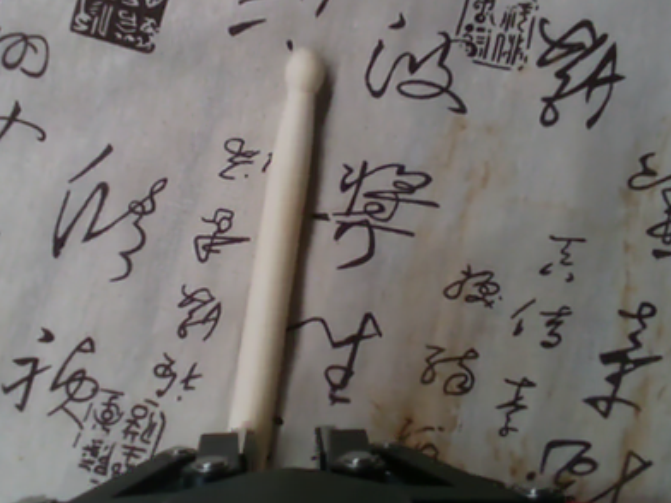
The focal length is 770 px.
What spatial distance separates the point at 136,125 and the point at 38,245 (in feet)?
0.178

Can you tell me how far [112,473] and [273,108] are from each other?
0.138 m

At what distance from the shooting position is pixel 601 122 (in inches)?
11.12

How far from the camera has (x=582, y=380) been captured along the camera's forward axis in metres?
0.277

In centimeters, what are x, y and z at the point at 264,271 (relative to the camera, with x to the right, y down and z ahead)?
(-2.5, 0.7, 26.7)

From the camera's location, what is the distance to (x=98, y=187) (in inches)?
10.61

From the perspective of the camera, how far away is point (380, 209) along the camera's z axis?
0.277 meters

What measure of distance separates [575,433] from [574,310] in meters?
0.042

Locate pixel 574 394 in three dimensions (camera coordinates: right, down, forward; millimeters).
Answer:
(83, 50, 276)

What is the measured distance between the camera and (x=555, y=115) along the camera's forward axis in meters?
0.281

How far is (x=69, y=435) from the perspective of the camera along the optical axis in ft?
0.862

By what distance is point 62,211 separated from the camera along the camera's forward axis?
0.268 meters

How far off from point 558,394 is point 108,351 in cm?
15.7

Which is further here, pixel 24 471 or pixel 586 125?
pixel 586 125

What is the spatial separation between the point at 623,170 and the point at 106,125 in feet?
0.608

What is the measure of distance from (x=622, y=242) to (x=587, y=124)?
44 mm

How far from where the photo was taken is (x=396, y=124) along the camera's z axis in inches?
10.97

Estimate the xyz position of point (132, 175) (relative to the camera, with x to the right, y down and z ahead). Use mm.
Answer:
(-72, -27, 271)

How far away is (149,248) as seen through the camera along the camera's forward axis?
27.0cm
